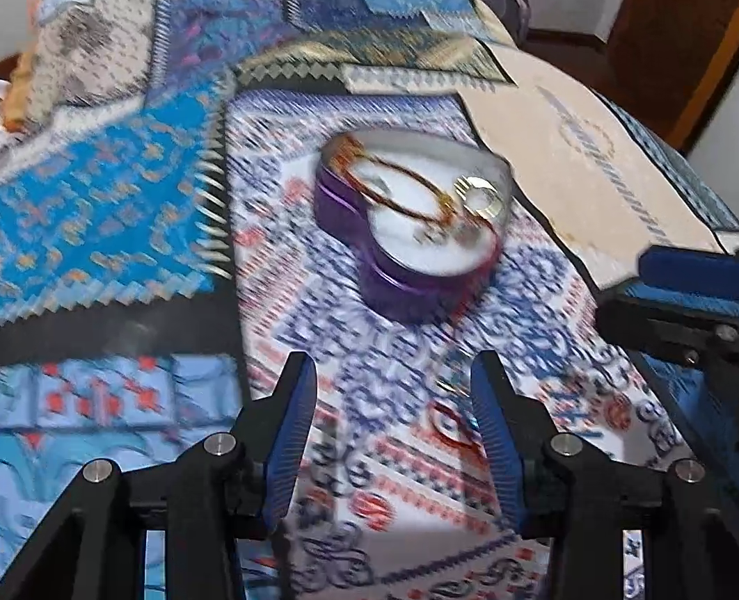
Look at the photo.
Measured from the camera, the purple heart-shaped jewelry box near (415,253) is 17.8cm away.
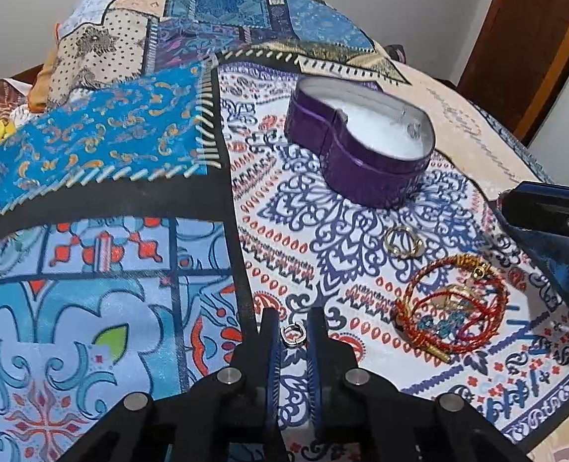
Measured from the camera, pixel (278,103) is 22.8cm away.
